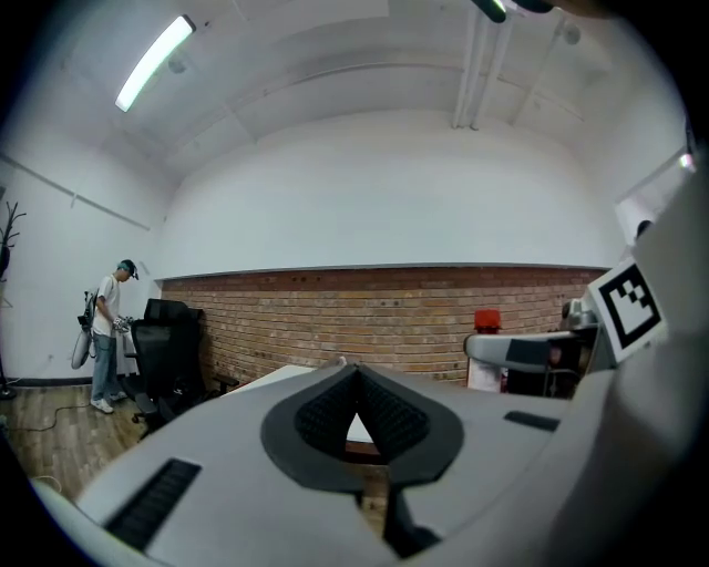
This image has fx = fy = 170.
Tell me the distance between the camera and pixel (302, 230).
1) 36.1 cm 2) 63.1 cm 3) 110.3 cm
3) 110.3 cm
What's the range from the camera to pixel (300, 290)?
1) 241.9 cm 2) 345.5 cm 3) 169.4 cm 4) 118.7 cm
4) 118.7 cm
Not the pixel distance, the real one: how far is pixel (302, 230) from pixel (410, 131)?
1) 126.3 cm 2) 208.2 cm
1) 126.3 cm
Give me the range from the camera to pixel (207, 353).
1) 23.9 cm 2) 127.1 cm 3) 41.7 cm 4) 72.8 cm
2) 127.1 cm
Any idea how far pixel (286, 172) is from pixel (304, 232)?
1) 25.8 cm 2) 111.2 cm 3) 41.9 cm 4) 68.3 cm
4) 68.3 cm
What distance is pixel (304, 232) from the camera at?
1) 177.7 cm 2) 110.1 cm 3) 286.9 cm
2) 110.1 cm
Please estimate how far pixel (430, 300) lies from pixel (207, 353).
1) 78.7 cm 2) 127.0 cm 3) 205.0 cm 4) 48.8 cm
3) 205.0 cm
distance camera pixel (410, 131)
1) 228.6 cm 2) 53.0 cm 3) 110.1 cm
3) 110.1 cm
